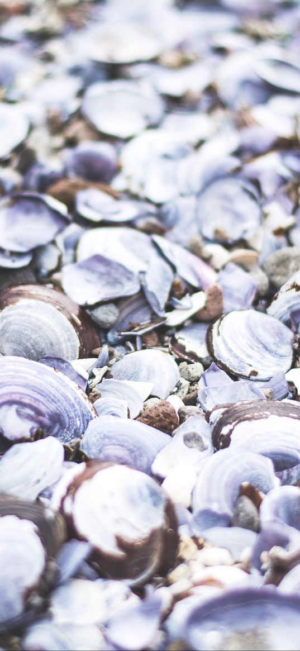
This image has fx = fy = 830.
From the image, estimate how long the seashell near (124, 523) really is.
3.0 centimeters
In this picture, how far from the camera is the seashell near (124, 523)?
19.6 centimeters
